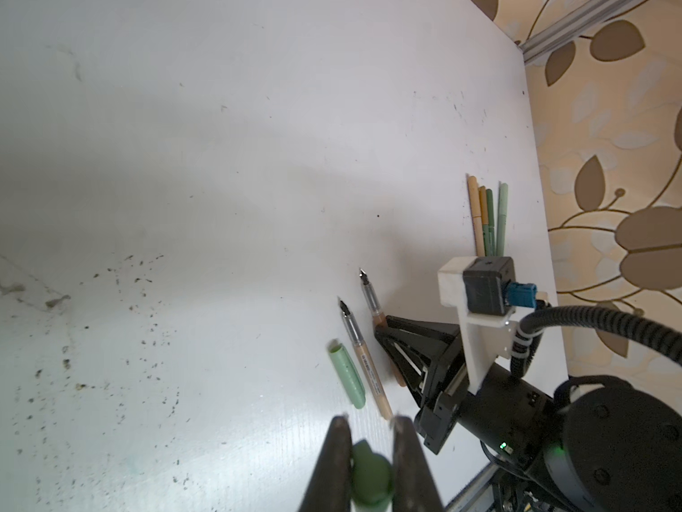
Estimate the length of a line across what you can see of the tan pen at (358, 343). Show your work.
Physical size ≈ 12.5 cm
Edges: (341, 300), (389, 420)
Size in pixels = sqrt((389 - 341)^2 + (420 - 300)^2) = 129 px
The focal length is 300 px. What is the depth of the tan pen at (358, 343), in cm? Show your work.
Depth = focal length * physical size / size in pixels = 300 * 12.5 / 129 = 29.1 cm
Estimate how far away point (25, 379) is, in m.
0.15
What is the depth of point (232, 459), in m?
0.21
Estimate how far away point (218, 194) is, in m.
0.22
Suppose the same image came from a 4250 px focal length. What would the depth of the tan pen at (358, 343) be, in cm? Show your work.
Depth = focal length * physical size / size in pixels = 4250 * 12.5 / 129 = 411.8 cm
